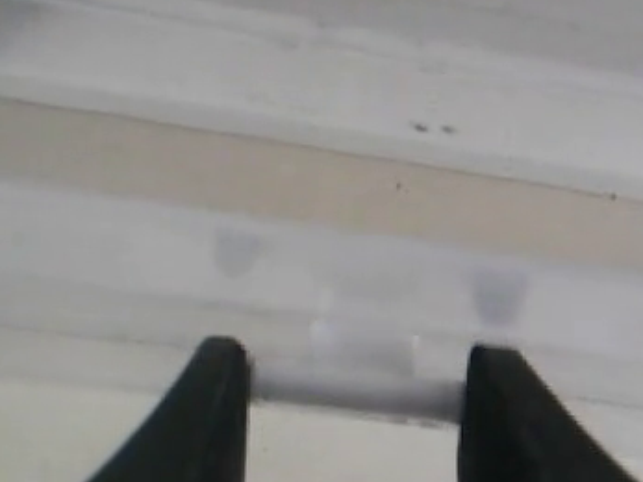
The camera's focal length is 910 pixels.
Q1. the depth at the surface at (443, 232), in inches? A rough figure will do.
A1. I'd say 7 inches.

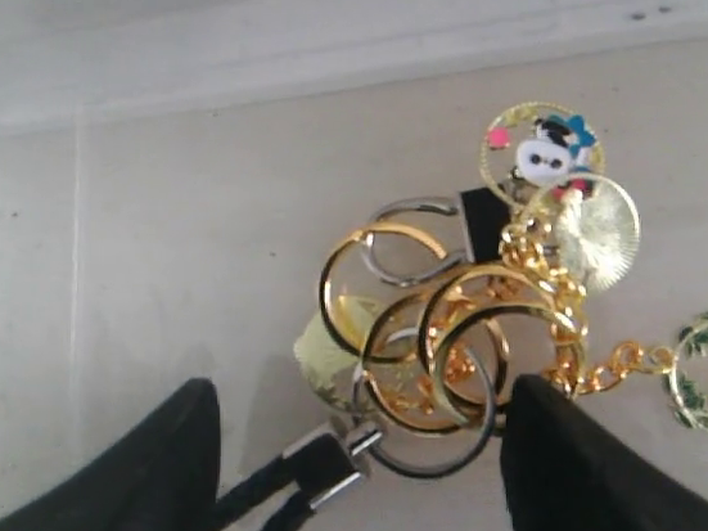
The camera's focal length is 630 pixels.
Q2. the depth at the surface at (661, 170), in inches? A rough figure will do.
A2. I'd say 5 inches.

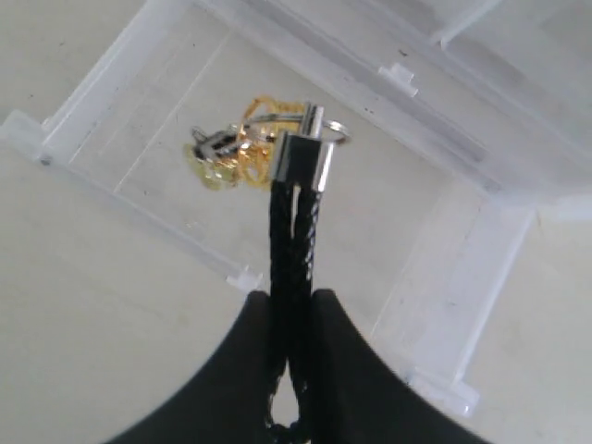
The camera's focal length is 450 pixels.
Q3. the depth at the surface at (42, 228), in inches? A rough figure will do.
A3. I'd say 13 inches.

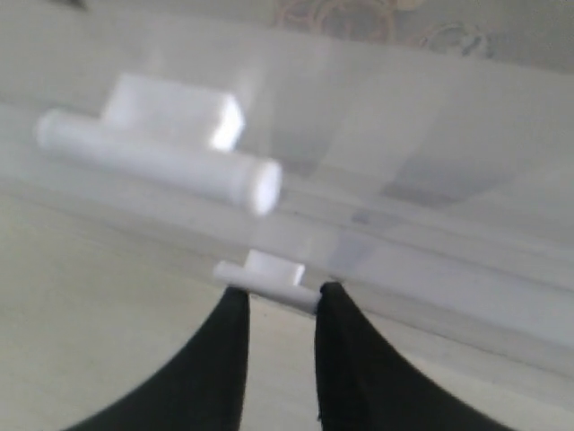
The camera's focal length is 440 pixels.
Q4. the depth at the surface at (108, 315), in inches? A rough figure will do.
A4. I'd say 6 inches.

